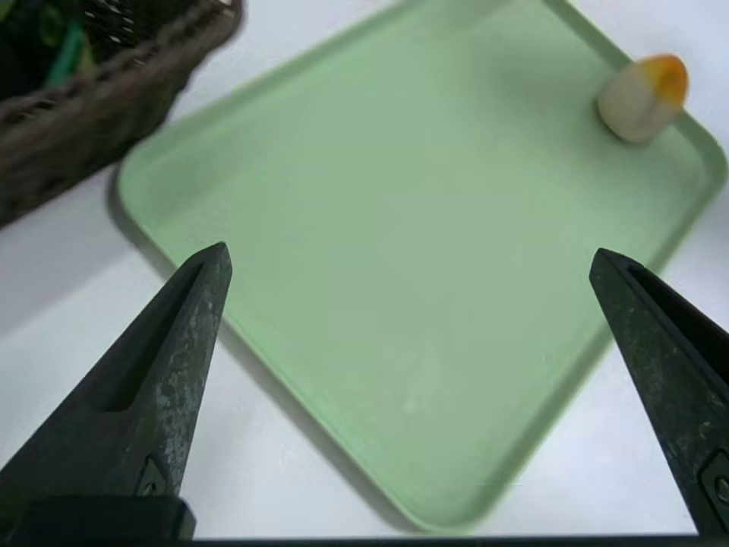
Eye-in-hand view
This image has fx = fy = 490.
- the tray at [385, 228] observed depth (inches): 11.7
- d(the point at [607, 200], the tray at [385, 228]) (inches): 6.7
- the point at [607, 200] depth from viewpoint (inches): 13.6
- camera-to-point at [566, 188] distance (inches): 13.5
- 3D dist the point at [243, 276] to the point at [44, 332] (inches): 3.8
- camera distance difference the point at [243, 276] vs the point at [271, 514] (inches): 1.5
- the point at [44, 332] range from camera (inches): 9.4
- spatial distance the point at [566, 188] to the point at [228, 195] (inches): 9.0
